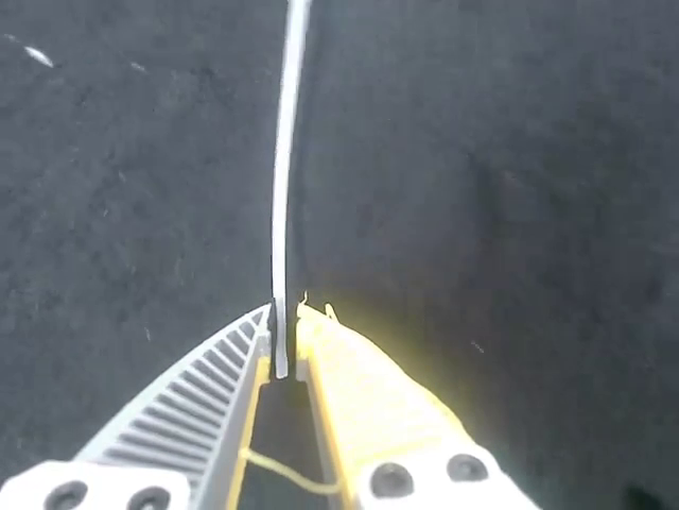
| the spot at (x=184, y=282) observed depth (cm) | 13.8 |
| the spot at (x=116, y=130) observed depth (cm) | 12.9 |
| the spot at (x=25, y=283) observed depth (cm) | 13.7 |
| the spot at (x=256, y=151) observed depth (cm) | 13.0 |
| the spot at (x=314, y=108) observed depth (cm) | 12.8 |
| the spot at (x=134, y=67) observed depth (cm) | 12.6 |
